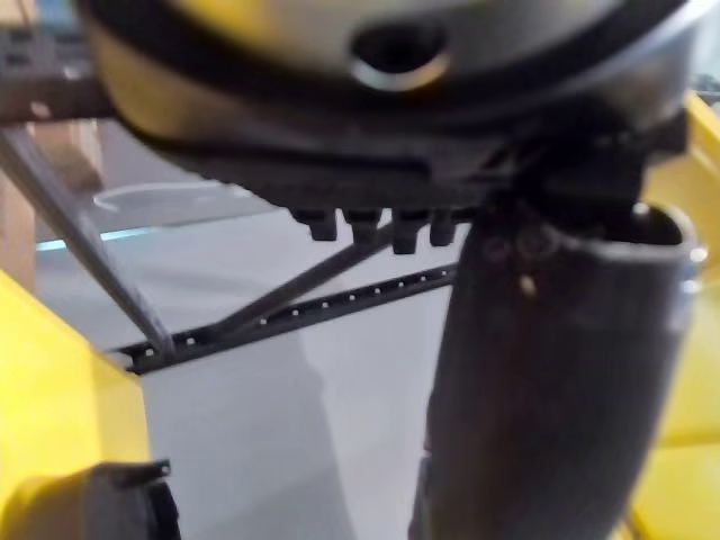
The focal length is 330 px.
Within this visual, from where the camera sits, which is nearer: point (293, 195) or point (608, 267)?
point (608, 267)

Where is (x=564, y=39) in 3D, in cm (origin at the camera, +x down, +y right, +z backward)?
(-3.1, 2.4, -4.2)

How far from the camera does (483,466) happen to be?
61 millimetres

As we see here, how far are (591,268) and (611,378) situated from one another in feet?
0.053

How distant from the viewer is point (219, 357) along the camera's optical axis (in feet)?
1.892

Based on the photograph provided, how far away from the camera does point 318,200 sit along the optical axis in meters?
0.074

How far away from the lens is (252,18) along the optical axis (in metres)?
0.042

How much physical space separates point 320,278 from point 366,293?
0.606 feet

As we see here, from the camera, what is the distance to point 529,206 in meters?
0.054

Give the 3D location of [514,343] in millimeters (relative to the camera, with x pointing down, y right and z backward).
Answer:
(9, 22, -54)

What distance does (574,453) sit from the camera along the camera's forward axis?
53mm

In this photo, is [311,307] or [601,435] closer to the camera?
[601,435]

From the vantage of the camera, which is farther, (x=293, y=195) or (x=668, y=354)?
(x=293, y=195)

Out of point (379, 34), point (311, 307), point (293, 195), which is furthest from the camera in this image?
point (311, 307)

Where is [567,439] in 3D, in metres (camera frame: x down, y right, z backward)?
(0.024, 0.030, -0.052)

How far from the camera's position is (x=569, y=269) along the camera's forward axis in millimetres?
49

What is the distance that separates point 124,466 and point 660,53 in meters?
0.196

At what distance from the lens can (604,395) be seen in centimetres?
4.9

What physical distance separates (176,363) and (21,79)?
49.0cm

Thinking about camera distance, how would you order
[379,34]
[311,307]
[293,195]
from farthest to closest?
[311,307]
[293,195]
[379,34]

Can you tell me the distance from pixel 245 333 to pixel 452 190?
1.912ft

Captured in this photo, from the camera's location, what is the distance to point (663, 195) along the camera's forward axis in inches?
11.23

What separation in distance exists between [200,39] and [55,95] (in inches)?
6.88
